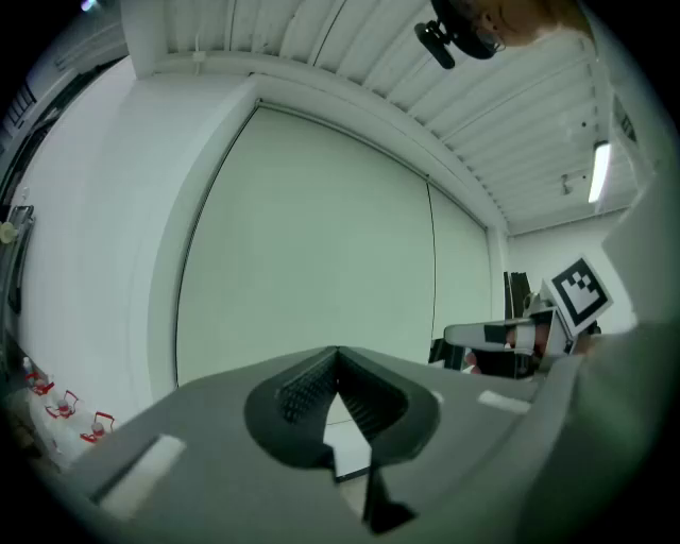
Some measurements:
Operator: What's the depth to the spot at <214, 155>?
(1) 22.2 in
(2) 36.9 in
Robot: 1
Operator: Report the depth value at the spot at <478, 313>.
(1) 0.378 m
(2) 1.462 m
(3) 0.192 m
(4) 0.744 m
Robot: 2
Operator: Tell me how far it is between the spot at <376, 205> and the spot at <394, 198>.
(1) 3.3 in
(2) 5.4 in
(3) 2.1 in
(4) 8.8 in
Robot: 4
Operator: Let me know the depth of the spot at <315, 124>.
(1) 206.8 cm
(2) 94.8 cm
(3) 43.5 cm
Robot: 2
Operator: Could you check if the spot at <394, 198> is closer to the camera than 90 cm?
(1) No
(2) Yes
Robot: 1
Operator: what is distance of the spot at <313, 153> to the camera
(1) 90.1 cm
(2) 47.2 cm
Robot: 1
